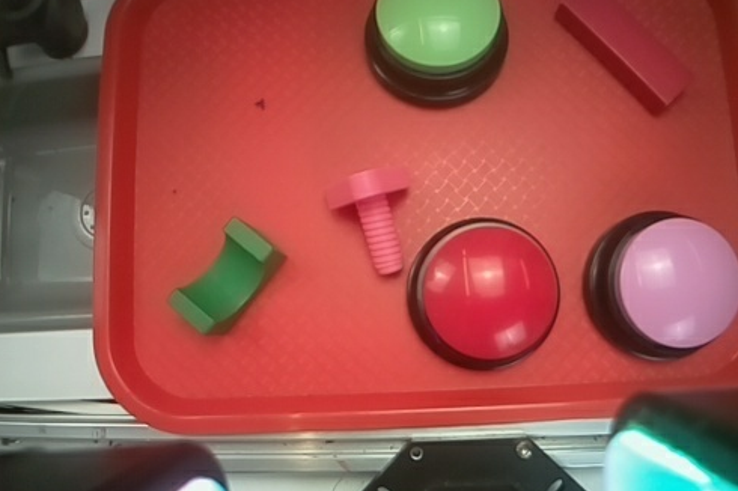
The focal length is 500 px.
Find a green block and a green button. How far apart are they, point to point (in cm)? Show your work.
Green block: pixel (226, 277), depth: about 28.1 cm
Green button: pixel (436, 20), depth: about 28.6 cm
Difference in the image plane: about 19.3 cm
Depth difference = 28.6 - 28.1 = 0.5 cm
Straight-line distance = sqrt(difference in the image plane^2 + depth difference^2) = sqrt(19.3^2 + 0.5^2) = 19.3 cm
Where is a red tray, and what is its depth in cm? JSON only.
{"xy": [148, 381], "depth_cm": 28.9}
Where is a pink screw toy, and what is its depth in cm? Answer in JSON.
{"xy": [374, 213], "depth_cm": 28.0}
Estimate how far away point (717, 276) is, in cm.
27.1
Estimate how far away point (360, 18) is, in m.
0.32
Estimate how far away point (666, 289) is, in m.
0.27
